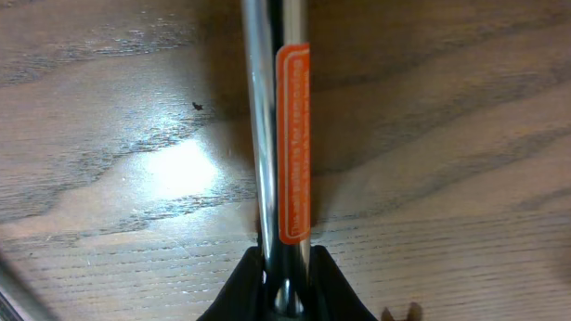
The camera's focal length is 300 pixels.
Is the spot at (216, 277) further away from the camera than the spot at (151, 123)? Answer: Yes
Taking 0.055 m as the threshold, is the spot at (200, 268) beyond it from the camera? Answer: Yes
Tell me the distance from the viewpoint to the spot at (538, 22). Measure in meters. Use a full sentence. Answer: From the viewpoint of this photo, the spot at (538, 22) is 0.067 m away.
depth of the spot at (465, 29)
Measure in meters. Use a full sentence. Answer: The distance from the camera to the spot at (465, 29) is 0.067 m.
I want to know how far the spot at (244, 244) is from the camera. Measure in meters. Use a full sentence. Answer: The distance from the camera to the spot at (244, 244) is 0.102 m.
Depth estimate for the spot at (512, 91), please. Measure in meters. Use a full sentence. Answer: The distance from the camera to the spot at (512, 91) comes out to 0.076 m.
